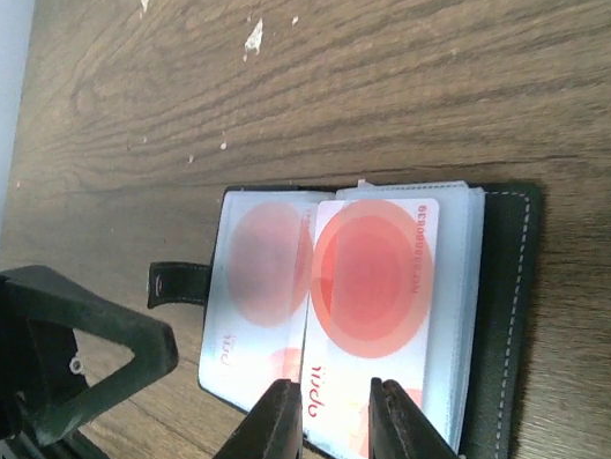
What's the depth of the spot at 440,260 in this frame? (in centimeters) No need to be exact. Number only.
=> 13
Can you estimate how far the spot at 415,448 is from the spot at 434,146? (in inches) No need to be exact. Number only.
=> 4
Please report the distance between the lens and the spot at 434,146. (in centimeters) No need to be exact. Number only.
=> 16
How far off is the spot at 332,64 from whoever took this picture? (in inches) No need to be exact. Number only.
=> 8
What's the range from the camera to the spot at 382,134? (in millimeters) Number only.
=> 172
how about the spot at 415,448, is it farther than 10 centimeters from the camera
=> no
